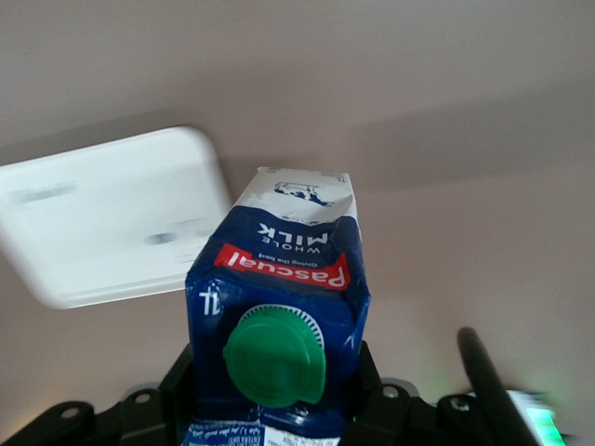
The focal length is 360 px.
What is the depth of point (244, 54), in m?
0.38
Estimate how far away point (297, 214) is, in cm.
20.6
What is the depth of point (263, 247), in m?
0.16
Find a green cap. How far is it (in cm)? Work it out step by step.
Location: (275, 360)
Endpoints: (267, 306), (280, 407)
Apparent span = sqrt((280 - 267)^2 + (407 - 306)^2) = 102 px
Physical span ≈ 3.2 cm
Distance = focal length * physical span / apparent span = 360 * 3.2 / 102 = 11.3 cm
